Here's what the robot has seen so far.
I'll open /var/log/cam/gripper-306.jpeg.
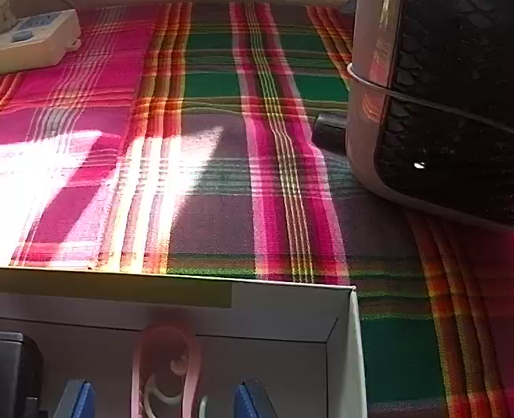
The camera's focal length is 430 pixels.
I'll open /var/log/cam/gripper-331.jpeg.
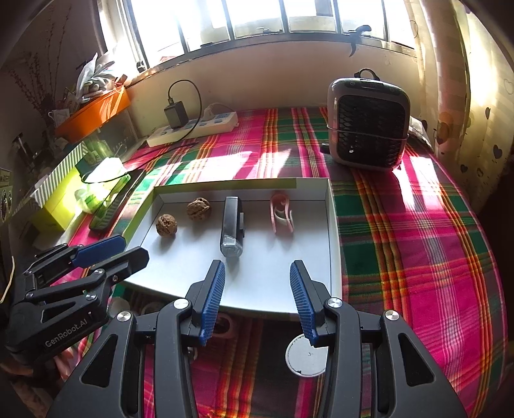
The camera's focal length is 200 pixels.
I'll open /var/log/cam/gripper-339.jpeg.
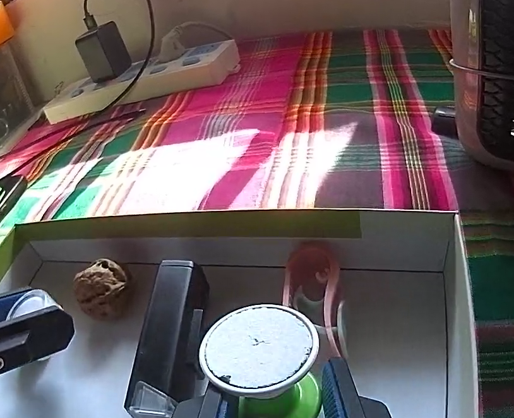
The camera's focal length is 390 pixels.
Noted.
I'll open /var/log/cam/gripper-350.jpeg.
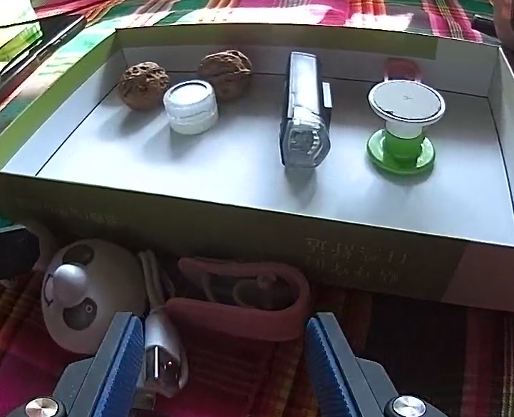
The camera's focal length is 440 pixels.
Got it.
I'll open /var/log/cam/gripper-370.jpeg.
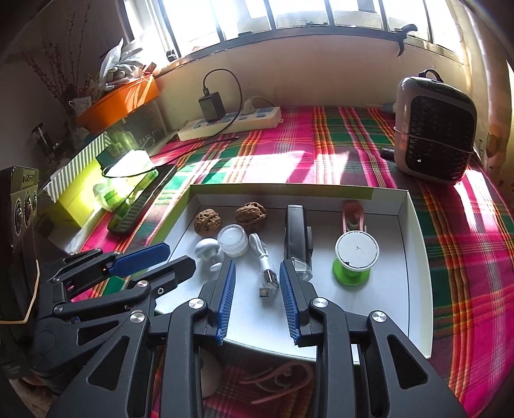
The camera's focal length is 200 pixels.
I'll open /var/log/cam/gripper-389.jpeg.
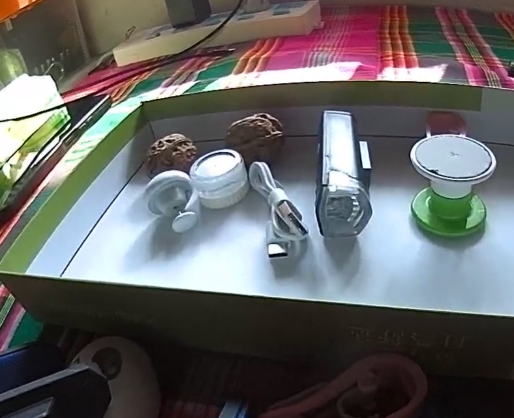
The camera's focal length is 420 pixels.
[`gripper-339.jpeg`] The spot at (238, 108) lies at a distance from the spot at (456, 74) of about 18.1cm.
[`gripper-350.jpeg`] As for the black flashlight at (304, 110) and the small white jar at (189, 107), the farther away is the small white jar.
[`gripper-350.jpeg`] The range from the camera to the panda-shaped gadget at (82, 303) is 14.0cm.
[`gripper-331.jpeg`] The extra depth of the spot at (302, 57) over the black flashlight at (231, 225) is 17.2cm.
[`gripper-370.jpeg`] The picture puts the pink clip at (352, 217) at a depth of 16.5cm.
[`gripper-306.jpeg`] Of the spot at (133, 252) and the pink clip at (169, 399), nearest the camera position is the pink clip at (169, 399).
